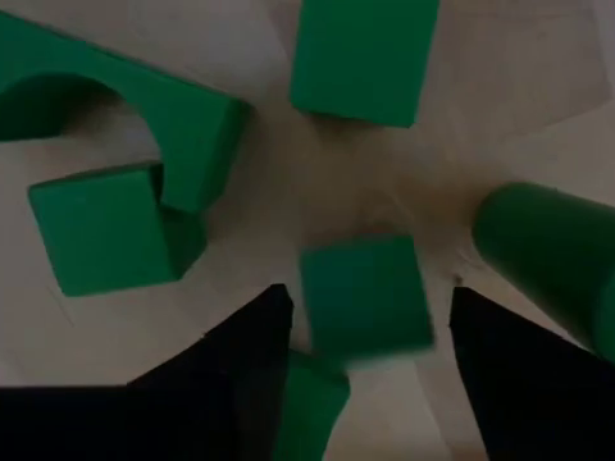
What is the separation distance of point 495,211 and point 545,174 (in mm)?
23

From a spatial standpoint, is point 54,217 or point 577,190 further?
point 577,190

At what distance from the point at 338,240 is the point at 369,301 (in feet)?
0.106

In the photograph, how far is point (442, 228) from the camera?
0.130 meters

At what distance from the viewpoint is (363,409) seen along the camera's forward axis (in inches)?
5.88

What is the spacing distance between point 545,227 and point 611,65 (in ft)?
0.200

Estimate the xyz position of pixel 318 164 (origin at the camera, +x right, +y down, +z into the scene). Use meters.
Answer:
(0.004, -0.020, 0.127)

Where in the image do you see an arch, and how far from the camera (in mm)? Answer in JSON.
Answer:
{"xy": [158, 105], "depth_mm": 97}

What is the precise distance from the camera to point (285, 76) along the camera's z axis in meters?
0.121

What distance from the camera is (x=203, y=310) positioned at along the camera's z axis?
0.142 m

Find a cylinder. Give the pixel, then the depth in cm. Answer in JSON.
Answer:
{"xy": [595, 274], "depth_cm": 7.4}

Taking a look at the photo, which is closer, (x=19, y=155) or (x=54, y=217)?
(x=54, y=217)

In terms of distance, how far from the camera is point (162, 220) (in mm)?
105

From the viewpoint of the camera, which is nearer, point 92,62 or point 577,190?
point 92,62

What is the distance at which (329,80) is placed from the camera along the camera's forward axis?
9.1 centimetres

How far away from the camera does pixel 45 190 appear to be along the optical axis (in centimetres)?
10.2

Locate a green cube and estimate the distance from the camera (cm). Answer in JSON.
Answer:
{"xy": [367, 297], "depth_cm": 10.5}

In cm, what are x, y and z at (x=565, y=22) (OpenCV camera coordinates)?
(7.3, -5.9, 11.2)

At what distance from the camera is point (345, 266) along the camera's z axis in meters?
0.108

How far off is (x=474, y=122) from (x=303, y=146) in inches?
2.05
